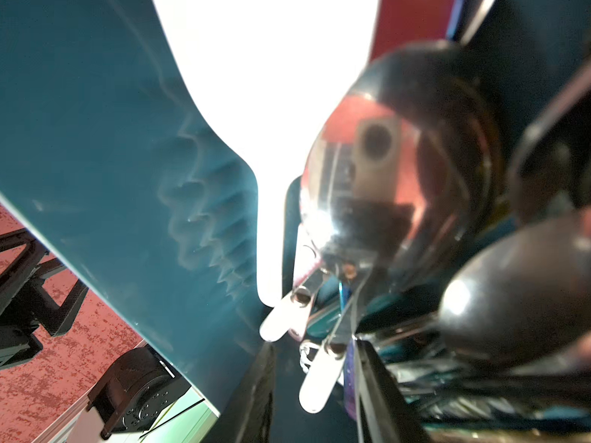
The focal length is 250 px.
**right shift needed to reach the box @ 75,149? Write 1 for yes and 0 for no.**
0

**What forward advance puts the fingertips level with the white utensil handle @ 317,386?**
~0.7 cm

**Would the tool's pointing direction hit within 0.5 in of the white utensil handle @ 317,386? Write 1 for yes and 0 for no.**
0

